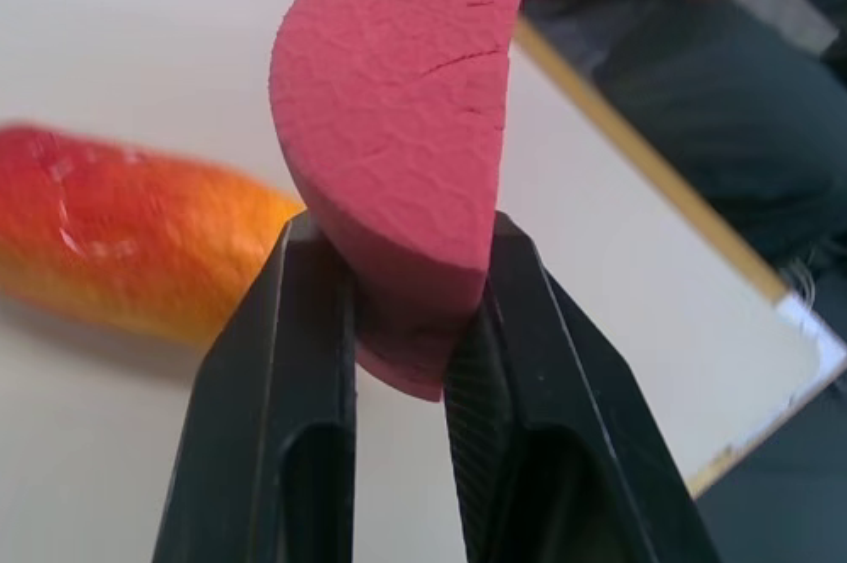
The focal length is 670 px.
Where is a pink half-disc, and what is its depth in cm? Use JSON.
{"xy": [399, 136], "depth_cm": 6.7}
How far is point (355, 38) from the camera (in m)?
0.07
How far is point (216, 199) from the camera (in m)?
0.18
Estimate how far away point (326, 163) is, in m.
0.07
